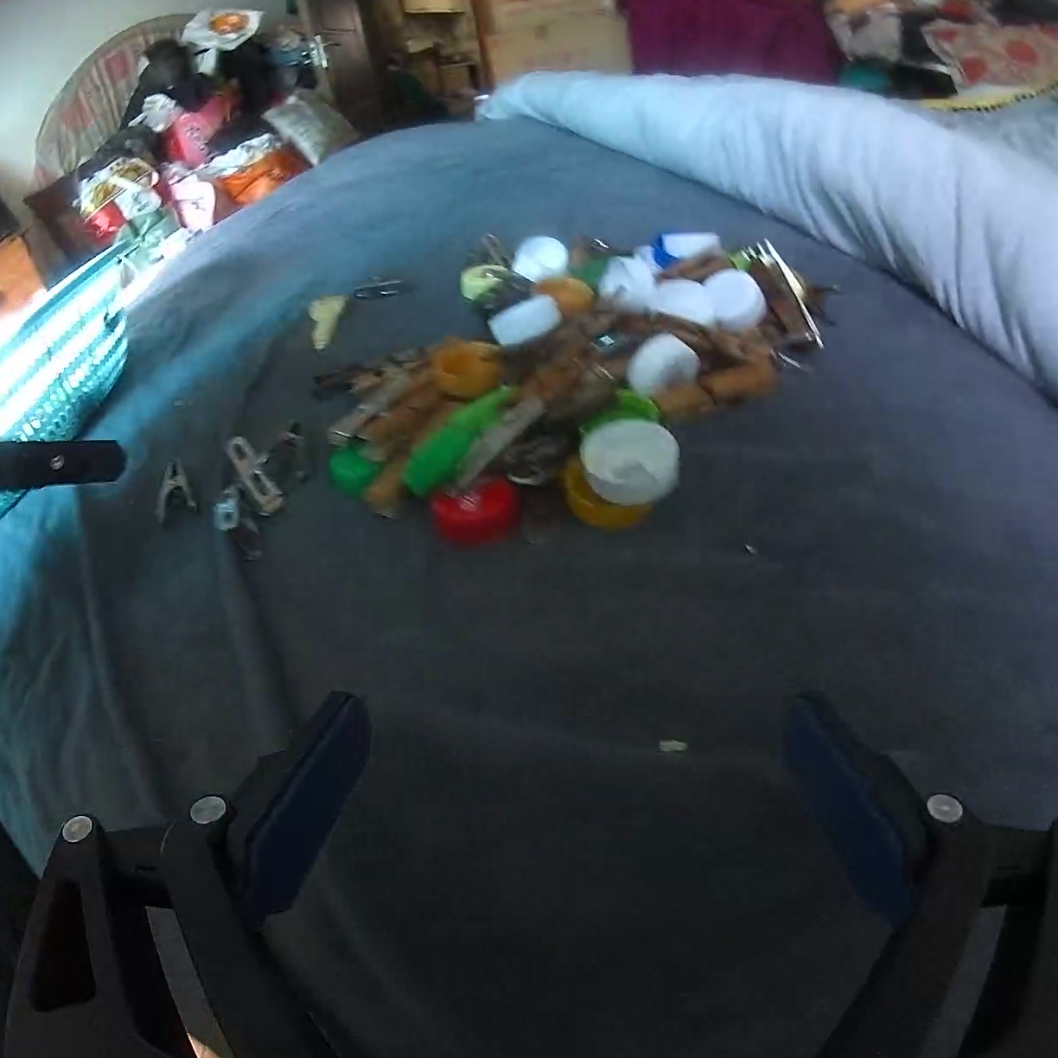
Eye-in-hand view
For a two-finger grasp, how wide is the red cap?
1.9 centimeters

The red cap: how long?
3.0 centimeters

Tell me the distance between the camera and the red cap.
17.4 centimeters

